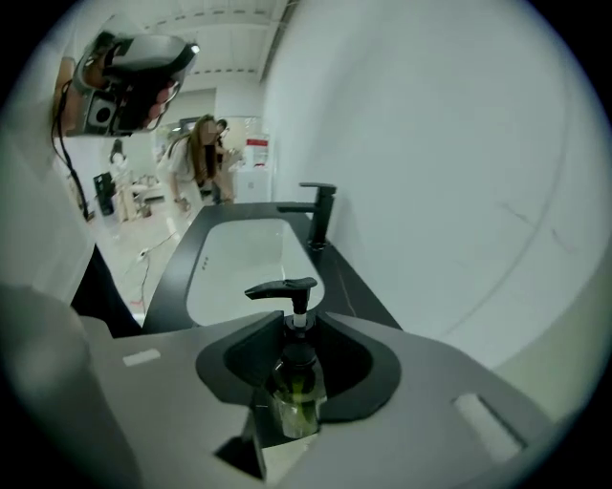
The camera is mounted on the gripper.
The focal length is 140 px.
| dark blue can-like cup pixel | not visible |
| which nearer the spot at (333, 175) or the spot at (348, 152) | spot at (348, 152) |
| black counter position in the image | (183, 260) |
